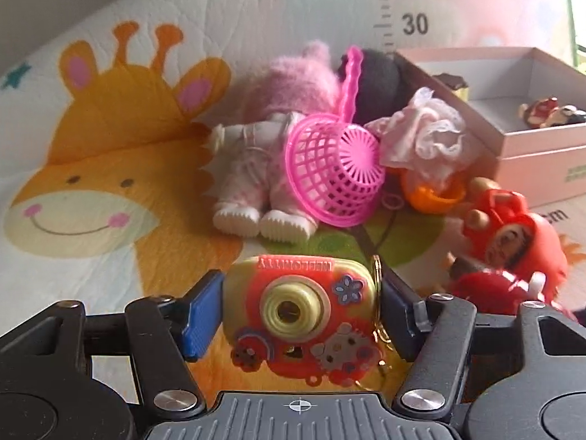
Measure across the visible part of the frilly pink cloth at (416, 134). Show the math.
Physical span ~ 6.0 cm
Edge pixels: (394, 112), (455, 173)
Span in pixels = sqrt((455 - 394)**2 + (173 - 112)**2) = 86 px
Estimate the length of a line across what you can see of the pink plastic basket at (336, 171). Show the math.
Physical span ~ 6.1 cm
Edge pixels: (283, 150), (371, 133)
Span in pixels = sqrt((371 - 283)**2 + (150 - 133)**2) = 90 px
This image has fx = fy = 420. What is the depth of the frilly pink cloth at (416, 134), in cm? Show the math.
Distance from the camera = focal length * physical span / span in pixels = 420 * 6.0 / 86 = 29.3 cm
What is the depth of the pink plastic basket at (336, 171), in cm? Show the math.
Distance from the camera = focal length * physical span / span in pixels = 420 * 6.1 / 90 = 28.5 cm
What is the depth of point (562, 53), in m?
0.47
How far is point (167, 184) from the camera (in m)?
0.34
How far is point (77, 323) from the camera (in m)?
0.08
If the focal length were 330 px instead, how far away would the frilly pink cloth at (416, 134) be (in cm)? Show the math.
Distance from the camera = focal length * physical span / span in pixels = 330 * 6.0 / 86 = 23.0 cm
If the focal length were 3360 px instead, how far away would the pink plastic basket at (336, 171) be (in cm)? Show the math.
Distance from the camera = focal length * physical span / span in pixels = 3360 * 6.1 / 90 = 227.7 cm
